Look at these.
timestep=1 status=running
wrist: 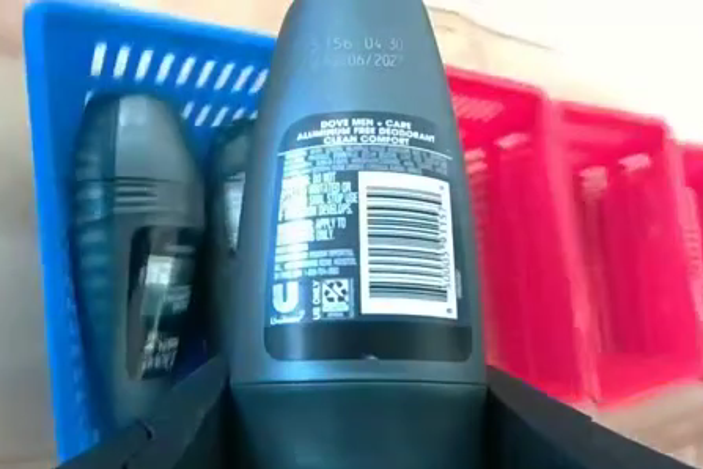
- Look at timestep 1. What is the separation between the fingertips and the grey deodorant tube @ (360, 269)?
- Around 37 millimetres
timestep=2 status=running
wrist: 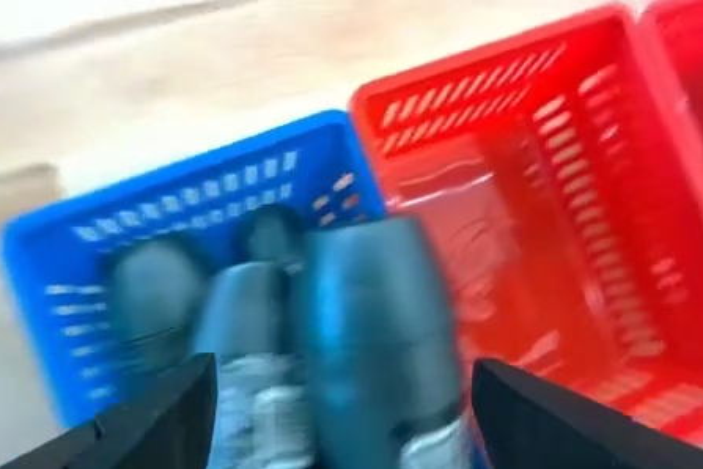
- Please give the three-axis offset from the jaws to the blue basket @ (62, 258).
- Left 86 millimetres, then up 9 millimetres, then forward 59 millimetres
